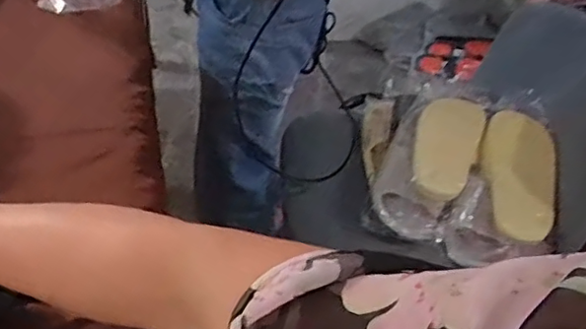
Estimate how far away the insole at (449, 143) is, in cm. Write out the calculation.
Edges: (456, 98), (430, 199)
Actual span ≈ 17.8 cm
Span in pixels = √((456 − 430)² + (199 − 98)²) = 104 px
Focal length ≈ 630 px
Depth = focal length × actual span ÷ span in pixels = 630 × 17.8 ÷ 104 = 107.8 cm
